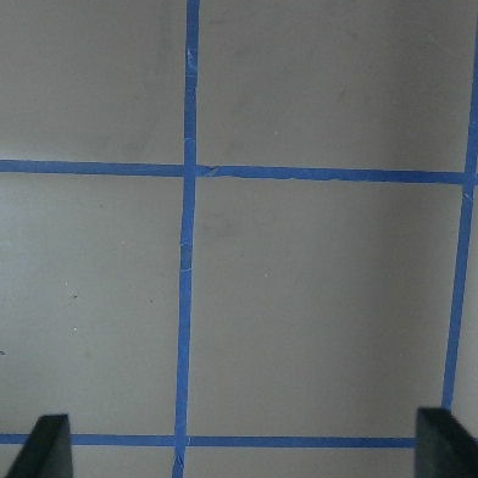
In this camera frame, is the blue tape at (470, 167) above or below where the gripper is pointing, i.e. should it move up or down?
Up
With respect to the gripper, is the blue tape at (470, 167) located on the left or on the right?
Right
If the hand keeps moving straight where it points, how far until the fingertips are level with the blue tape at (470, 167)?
33 cm
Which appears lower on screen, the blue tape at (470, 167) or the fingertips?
The fingertips
